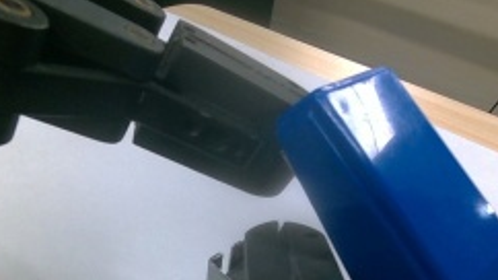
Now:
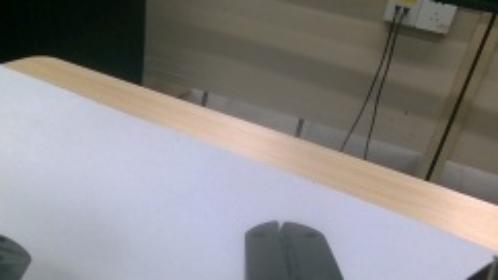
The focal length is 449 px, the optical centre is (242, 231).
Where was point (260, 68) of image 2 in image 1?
[393, 34]
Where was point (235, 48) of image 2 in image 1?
[369, 9]
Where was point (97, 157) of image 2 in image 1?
hidden
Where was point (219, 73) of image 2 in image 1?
[346, 36]
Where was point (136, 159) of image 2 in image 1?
hidden
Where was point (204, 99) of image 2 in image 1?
hidden
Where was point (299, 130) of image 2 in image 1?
hidden
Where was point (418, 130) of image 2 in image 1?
out of view
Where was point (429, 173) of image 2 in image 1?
out of view
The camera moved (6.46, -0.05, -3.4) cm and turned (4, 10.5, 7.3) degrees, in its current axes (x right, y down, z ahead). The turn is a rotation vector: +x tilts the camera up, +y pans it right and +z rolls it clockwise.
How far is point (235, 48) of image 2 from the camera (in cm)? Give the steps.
In image 1: (369, 9)
Lens distortion: small
Corrected for the turn = (369, 9) rotated by (-4, -10.5, -7.3) degrees = (256, 44)
Disparity in x = 256 - 235 = 21 px
Pixels from centre = 256 - 242 = 14 px
Depth = (focal length * move right - pixels from centre * move ahead) / disparity = (449 * 6.46 - 14 * (-3.4)) / 21 = (2900.54 - (-47.6)) / 21 = 2948.14 / 21 = 140.4 cm
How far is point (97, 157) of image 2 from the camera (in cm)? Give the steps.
In image 1: hidden, so can't triangulate
Depth ≈ 31.2 cm
